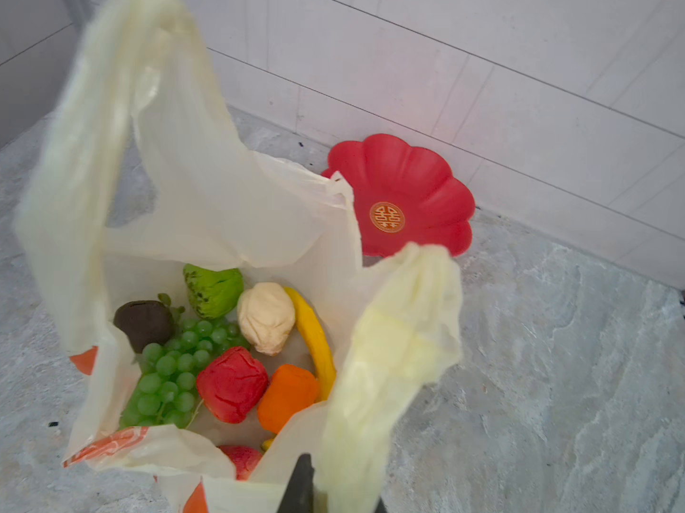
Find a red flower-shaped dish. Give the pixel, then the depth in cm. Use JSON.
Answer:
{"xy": [410, 190], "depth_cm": 57.5}

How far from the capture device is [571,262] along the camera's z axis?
581 millimetres

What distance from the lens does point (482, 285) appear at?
51.7cm

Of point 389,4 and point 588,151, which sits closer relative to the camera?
point 389,4

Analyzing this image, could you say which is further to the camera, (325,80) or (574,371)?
(325,80)

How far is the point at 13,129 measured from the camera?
0.521 meters

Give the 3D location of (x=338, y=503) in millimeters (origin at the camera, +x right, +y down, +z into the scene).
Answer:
(-1, 53, 69)

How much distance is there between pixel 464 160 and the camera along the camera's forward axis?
57.2 centimetres

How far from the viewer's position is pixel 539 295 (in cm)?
52.9

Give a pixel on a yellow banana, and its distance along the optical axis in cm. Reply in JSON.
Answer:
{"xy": [313, 337], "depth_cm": 39.0}

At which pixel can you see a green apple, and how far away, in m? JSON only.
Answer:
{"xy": [213, 290], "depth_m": 0.356}

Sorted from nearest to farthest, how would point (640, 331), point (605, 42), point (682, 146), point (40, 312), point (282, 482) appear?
1. point (282, 482)
2. point (40, 312)
3. point (605, 42)
4. point (682, 146)
5. point (640, 331)

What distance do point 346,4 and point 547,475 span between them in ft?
2.066

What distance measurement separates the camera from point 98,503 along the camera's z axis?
28.7 centimetres

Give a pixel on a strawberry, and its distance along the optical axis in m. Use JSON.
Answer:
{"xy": [245, 458], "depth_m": 0.308}

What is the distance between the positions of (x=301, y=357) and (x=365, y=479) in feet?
1.127

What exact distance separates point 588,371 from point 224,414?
0.510 m

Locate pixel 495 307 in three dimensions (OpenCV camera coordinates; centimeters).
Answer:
(23.6, 7.7, 50.0)

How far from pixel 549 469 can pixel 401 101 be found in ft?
1.719

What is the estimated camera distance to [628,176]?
516 mm

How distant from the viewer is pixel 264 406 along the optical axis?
325 mm
